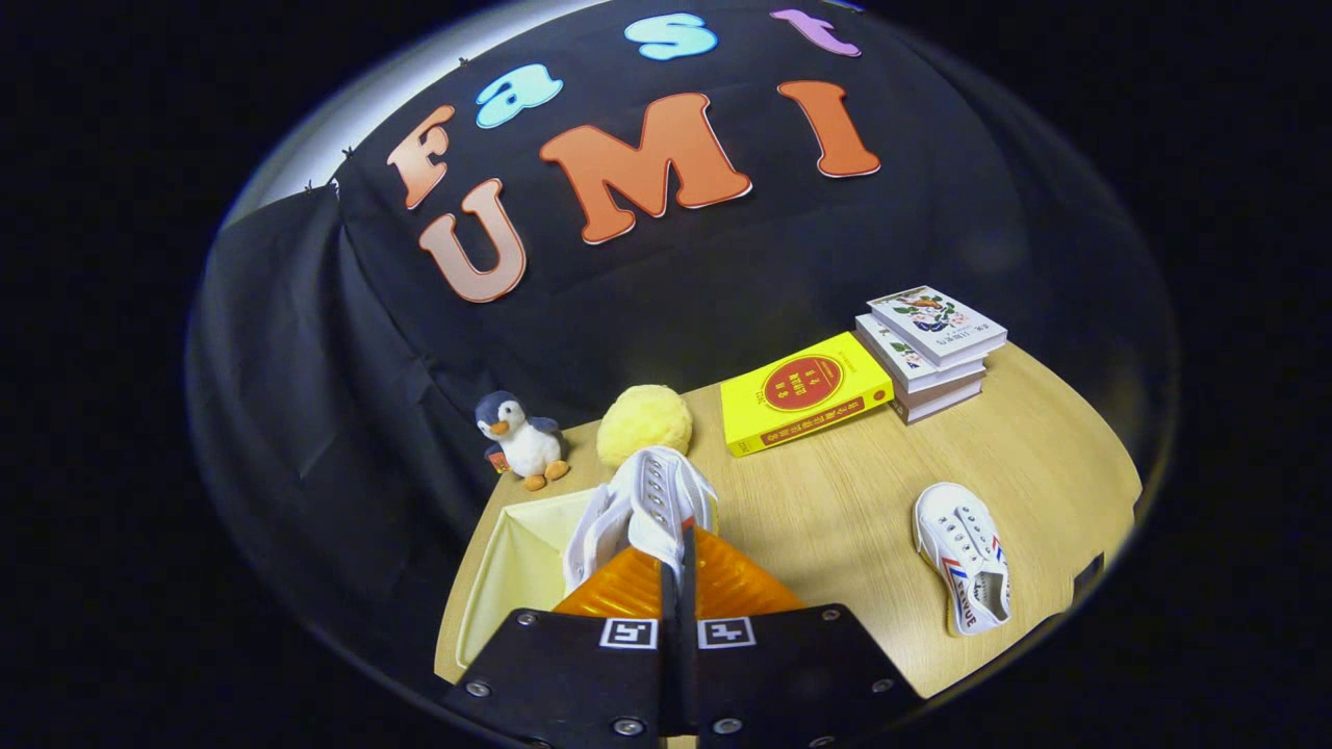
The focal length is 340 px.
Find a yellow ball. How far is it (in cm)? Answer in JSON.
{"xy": [644, 418], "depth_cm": 50.4}
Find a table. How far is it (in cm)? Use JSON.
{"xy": [843, 489], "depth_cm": 38.1}
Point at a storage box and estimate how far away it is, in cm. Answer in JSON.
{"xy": [517, 566], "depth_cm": 32.0}
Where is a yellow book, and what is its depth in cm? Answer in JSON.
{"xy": [805, 393], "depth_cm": 48.9}
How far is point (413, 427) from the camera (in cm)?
84.2
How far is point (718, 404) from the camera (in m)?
0.642
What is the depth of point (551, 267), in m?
0.689
